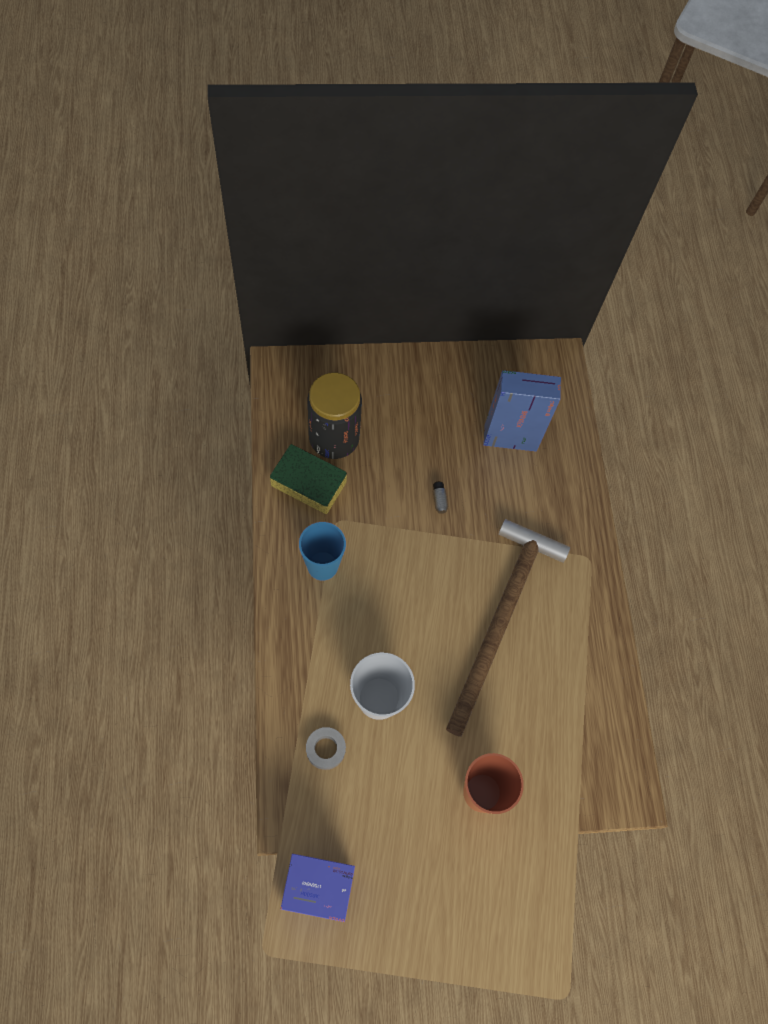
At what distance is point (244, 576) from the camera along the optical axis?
2220 millimetres

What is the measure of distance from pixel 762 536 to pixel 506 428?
1.157 metres

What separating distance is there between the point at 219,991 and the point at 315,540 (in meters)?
1.056

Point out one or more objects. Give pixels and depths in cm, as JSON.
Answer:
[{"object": "cup", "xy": [382, 685], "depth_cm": 136.9}, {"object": "box", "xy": [318, 887], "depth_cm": 114.5}]

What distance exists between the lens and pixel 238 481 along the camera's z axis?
231.6 cm

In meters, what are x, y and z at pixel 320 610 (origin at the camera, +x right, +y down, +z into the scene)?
(-0.096, 0.149, 1.413)

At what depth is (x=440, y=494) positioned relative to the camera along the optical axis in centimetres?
147.8

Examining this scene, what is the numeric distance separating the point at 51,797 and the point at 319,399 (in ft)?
3.820

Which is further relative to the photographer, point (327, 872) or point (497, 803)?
point (497, 803)

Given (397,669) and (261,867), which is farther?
(261,867)

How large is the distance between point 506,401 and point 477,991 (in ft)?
4.085

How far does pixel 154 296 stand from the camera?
2517 millimetres

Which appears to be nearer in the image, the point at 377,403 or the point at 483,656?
the point at 483,656

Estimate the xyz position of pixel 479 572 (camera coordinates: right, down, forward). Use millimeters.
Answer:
(149, 94, 1452)

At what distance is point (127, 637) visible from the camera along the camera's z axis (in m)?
2.146

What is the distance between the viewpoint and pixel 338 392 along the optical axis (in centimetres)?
140.1

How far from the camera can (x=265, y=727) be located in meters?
1.341

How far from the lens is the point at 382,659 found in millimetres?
1312
